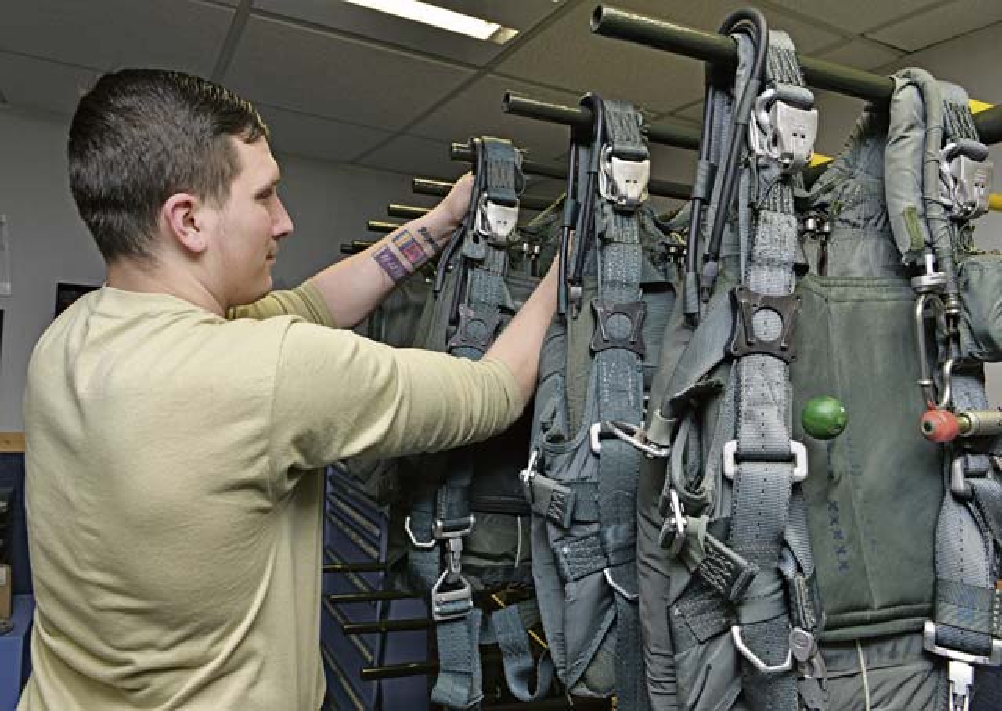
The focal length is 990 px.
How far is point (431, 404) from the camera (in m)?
1.122
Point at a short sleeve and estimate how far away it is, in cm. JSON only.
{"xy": [381, 398], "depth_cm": 110.1}
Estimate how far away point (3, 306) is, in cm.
325.5
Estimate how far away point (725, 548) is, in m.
0.902
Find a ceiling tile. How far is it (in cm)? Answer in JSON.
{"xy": [335, 74], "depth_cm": 271.0}
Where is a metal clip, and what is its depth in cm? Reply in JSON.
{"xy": [924, 354], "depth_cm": 98.6}
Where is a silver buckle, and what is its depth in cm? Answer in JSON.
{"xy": [792, 450], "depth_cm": 91.0}
